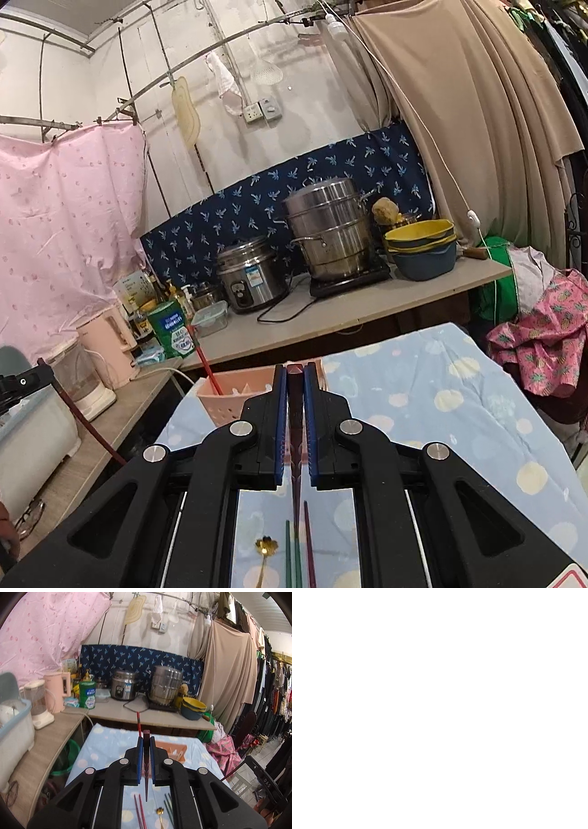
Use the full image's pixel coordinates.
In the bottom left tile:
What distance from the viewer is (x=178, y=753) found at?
1.360 feet

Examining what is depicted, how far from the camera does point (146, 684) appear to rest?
49.72 inches

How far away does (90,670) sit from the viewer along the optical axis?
3.680ft

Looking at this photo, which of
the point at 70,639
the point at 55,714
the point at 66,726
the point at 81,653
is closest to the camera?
the point at 66,726

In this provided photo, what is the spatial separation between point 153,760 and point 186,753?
559mm

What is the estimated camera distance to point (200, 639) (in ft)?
3.356

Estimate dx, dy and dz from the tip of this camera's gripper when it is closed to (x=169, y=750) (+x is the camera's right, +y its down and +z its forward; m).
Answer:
(0.089, 0.117, 0.269)

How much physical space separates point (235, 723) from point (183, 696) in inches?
30.71

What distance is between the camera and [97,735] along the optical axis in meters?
0.537

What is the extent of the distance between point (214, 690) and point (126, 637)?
1.204 metres

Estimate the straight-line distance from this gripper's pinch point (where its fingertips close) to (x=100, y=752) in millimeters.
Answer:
397

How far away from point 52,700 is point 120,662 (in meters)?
0.819

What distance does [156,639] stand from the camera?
1.129 meters

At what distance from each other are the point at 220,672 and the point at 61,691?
5.007 feet

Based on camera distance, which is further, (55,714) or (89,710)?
(89,710)

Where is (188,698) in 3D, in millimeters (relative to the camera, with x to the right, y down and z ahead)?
(390, -108, 1003)

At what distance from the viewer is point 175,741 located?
2.109ft

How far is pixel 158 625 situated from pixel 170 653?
0.386 meters

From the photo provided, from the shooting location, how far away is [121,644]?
1.109 m

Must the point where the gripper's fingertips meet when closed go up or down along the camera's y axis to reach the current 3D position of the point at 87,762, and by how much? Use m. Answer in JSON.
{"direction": "down", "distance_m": 0.175}

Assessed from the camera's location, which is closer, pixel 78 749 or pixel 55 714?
pixel 55 714

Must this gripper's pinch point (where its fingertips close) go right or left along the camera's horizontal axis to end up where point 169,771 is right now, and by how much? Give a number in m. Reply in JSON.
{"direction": "right", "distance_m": 0.017}

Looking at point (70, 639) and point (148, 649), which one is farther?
point (148, 649)

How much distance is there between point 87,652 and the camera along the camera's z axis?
101.0cm

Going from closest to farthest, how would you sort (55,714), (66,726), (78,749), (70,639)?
(66,726) → (55,714) → (78,749) → (70,639)

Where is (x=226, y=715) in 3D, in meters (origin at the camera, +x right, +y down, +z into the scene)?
(1.053, 0.067, 1.189)

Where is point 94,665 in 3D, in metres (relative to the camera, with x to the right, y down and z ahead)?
(-0.586, -0.505, 1.100)
